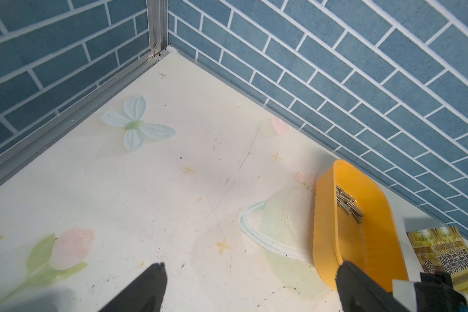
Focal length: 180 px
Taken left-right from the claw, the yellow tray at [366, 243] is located 263 mm right.
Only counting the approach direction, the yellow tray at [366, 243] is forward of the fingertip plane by 225 mm.
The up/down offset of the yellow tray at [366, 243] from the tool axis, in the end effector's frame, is 249 mm down.
